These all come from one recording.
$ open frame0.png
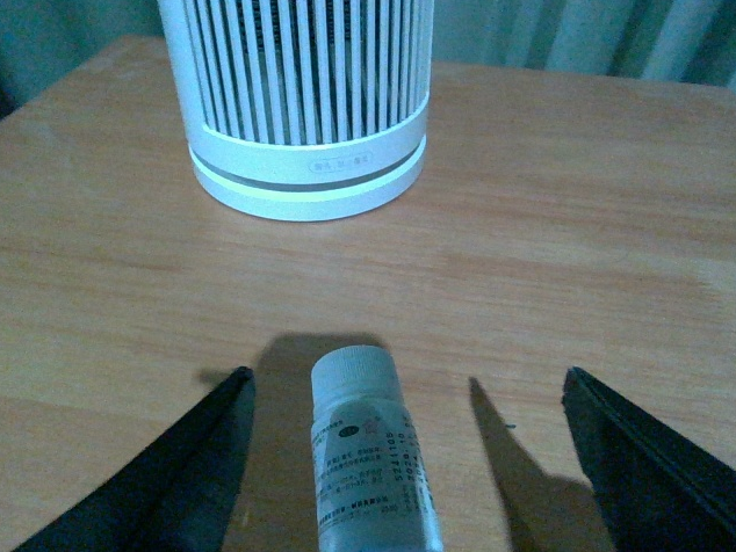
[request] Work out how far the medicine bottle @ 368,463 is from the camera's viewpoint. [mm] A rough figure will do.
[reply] 115 millimetres.
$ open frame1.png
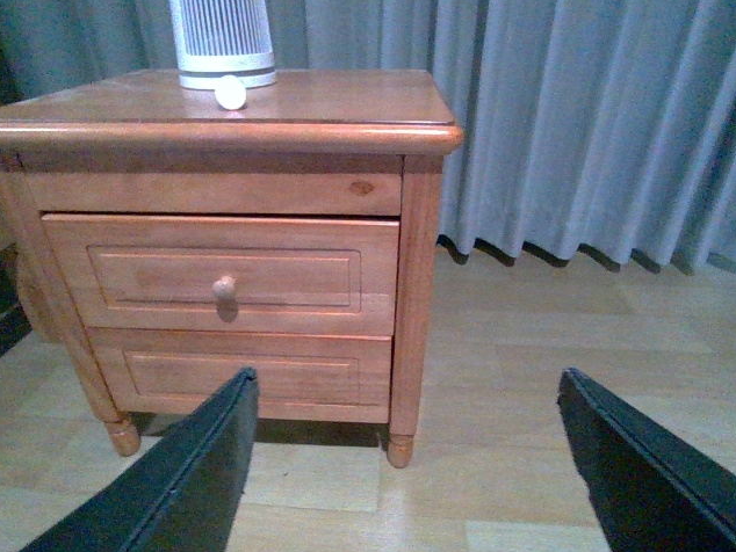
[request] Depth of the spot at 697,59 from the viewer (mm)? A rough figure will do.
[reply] 970 millimetres.
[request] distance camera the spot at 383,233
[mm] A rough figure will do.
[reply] 490 millimetres.
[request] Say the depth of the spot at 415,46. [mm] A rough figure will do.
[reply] 980 millimetres.
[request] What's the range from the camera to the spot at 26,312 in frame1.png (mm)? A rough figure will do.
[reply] 969 millimetres.
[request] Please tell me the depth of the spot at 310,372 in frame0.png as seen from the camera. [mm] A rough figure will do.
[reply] 164 millimetres.
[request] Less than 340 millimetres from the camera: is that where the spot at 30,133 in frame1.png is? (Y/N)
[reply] N.
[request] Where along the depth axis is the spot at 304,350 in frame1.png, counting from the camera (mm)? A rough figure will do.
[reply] 582 millimetres.
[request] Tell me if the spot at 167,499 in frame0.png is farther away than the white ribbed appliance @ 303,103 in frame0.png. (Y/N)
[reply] N.
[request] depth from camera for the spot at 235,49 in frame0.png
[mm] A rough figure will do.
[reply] 175 millimetres.
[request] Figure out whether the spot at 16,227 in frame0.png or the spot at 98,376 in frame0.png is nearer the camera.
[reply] The spot at 98,376 in frame0.png.
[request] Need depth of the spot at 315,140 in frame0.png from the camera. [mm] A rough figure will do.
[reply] 200 millimetres.
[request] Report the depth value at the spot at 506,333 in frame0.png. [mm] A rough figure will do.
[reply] 180 millimetres.
